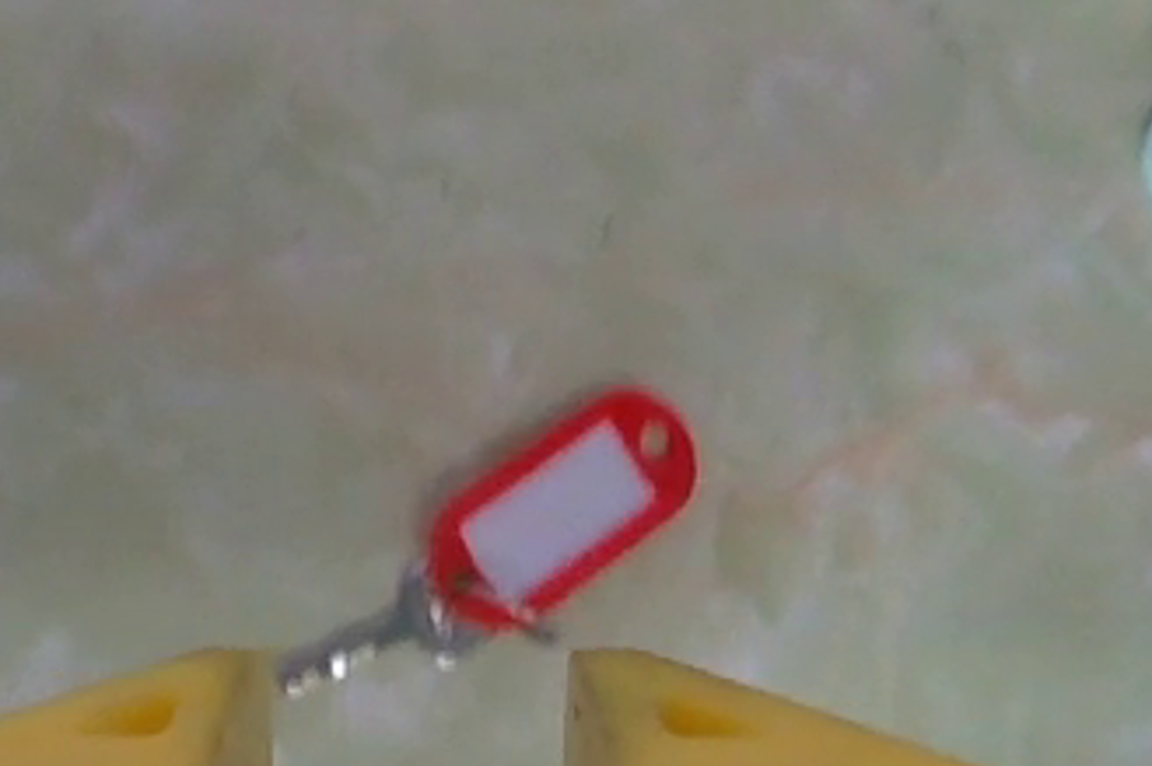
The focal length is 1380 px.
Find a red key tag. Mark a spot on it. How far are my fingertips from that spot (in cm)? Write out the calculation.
Where the fingertips would meet: at (415, 631), depth: about 9.5 cm
Red key tag: at (604, 473), depth: about 21.6 cm
Forward = object depth - fingertip depth = 21.6 - 9.5 = 12.1 cm
Right of the fingertips: about 3.1 cm
Down from the fingertips: about 1.3 cm
Straight-line distance = sqrt(forward^2 + right^2 + down^2) = sqrt(12.1^2 + 3.1^2 + 1.3^2) = 12.6 cm
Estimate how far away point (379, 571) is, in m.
0.21
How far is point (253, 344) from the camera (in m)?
0.21
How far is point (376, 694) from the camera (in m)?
0.20
